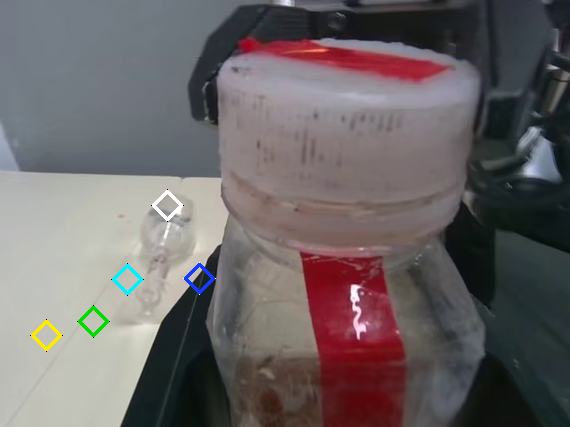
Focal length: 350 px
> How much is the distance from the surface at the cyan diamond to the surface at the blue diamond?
Taking depth into account, the surface at the cyan diamond and the surface at the blue diamond are 36.5 cm apart.
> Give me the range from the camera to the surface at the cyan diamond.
In camera coordinates, the surface at the cyan diamond has a depth of 39.6 cm.
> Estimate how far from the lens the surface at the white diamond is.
The surface at the white diamond sits 41.3 cm from the camera.
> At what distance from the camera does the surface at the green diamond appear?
In camera coordinates, the surface at the green diamond has a depth of 34.6 cm.
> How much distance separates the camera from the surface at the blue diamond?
The camera is separated from the surface at the blue diamond by 7.4 cm.
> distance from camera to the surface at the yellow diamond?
From the look of it, the surface at the yellow diamond is 33.0 cm from the camera.
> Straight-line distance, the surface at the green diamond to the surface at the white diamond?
distance from the surface at the green diamond to the surface at the white diamond is roughly 14.6 cm
